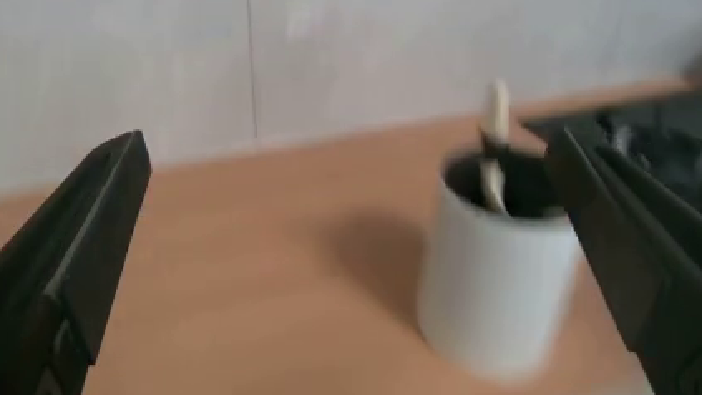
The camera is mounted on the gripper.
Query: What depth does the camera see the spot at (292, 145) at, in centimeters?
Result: Approximately 96.9 cm
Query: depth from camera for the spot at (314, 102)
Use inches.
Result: Approximately 37.8 in
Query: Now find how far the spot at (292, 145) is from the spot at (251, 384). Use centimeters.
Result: Approximately 50.4 cm
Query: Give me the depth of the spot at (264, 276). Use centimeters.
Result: Approximately 68.2 cm
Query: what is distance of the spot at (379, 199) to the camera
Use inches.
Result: Approximately 32.8 in
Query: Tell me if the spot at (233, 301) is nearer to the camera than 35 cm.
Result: No
